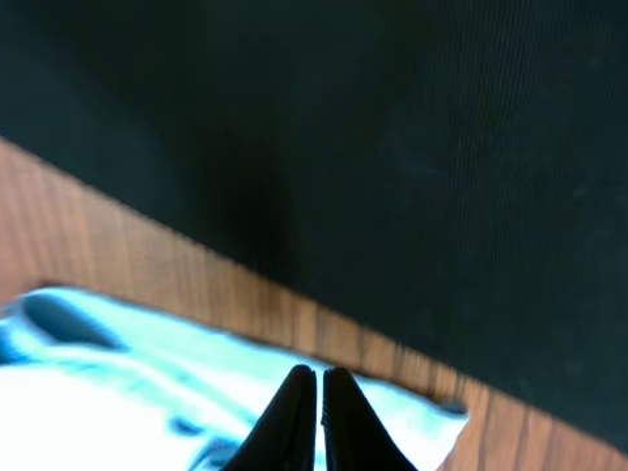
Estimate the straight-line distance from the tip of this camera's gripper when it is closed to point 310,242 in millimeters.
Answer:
38

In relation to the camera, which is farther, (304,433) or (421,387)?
(421,387)

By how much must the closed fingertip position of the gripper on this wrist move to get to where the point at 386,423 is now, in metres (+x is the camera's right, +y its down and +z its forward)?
(0.022, 0.026, 0.040)

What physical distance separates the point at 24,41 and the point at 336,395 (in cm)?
10.4

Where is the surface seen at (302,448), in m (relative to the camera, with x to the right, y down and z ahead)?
(-0.002, 0.036, 0.071)

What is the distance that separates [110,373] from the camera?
0.435 ft

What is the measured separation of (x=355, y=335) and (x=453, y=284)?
0.032 meters

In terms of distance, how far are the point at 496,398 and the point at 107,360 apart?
121 millimetres

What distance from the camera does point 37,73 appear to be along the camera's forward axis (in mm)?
100

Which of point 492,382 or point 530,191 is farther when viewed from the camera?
point 492,382

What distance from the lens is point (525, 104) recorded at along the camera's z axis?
97 millimetres

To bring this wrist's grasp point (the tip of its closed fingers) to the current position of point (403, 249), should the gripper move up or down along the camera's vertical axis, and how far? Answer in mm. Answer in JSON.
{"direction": "up", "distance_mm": 31}

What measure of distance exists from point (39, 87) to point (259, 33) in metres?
0.055

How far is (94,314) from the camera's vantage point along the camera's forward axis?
0.126 meters

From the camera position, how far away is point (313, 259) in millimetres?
116

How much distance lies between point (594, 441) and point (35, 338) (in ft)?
0.584

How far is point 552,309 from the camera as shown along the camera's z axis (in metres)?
0.118

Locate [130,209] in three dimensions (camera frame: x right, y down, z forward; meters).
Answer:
(-0.049, -0.007, 0.112)

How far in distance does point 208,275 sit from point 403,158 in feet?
0.201

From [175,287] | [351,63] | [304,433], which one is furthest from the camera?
[175,287]

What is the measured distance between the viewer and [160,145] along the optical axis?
0.105 metres

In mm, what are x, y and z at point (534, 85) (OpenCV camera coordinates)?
(50, -34, 95)

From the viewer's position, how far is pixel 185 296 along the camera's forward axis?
122 mm

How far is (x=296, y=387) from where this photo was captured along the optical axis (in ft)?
0.261

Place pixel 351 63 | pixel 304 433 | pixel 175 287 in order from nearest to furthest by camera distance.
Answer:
pixel 304 433 → pixel 351 63 → pixel 175 287

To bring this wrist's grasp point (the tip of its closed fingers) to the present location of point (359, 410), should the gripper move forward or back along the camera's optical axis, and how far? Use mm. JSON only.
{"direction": "back", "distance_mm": 25}

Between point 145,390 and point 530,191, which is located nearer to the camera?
point 530,191
